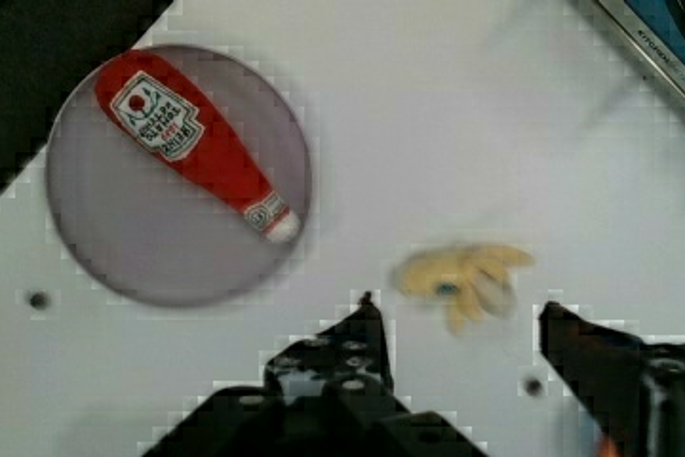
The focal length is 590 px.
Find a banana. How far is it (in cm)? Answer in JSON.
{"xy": [463, 275], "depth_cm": 55.1}
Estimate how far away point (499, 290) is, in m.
0.55
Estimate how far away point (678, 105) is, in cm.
56.3
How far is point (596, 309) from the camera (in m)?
0.56
